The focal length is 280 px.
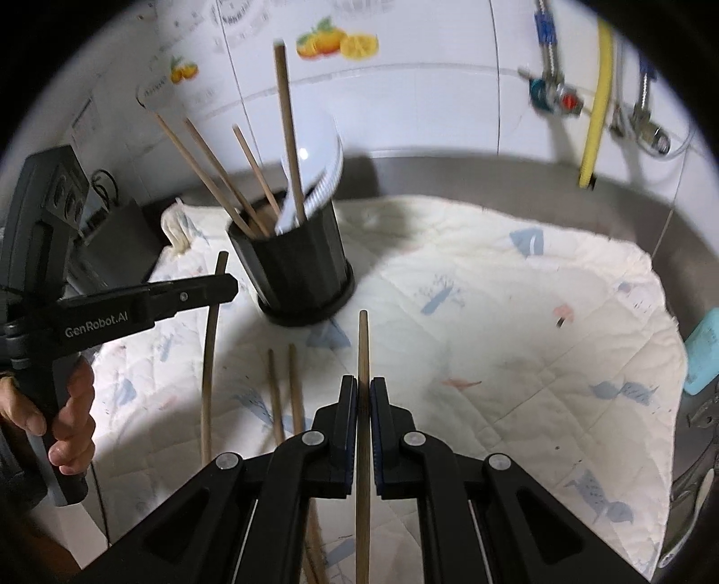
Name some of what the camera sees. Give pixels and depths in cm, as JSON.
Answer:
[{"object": "pale wooden chopstick", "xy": [363, 351], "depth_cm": 13.9}]

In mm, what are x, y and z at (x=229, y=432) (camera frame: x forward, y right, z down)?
(209, -118, 109)

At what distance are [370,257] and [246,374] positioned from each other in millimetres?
199

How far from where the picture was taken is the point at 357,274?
1.048 ft

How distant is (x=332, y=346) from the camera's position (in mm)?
259

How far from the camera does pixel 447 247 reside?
0.32m

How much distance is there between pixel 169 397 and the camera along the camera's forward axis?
240 mm

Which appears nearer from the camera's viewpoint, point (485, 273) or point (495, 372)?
point (495, 372)

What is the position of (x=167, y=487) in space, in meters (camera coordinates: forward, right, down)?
(0.172, -0.184, 0.167)

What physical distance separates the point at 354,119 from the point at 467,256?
0.22 meters

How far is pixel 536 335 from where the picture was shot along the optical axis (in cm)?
22.4

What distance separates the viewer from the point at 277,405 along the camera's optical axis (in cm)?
22.2

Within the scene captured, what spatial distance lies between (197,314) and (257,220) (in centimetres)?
16.0

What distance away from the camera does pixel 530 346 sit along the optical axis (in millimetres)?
219

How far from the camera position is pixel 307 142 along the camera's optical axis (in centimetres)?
23.8

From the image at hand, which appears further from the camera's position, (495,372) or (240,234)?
(240,234)

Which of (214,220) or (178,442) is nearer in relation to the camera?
(178,442)

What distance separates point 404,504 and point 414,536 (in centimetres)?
2.6
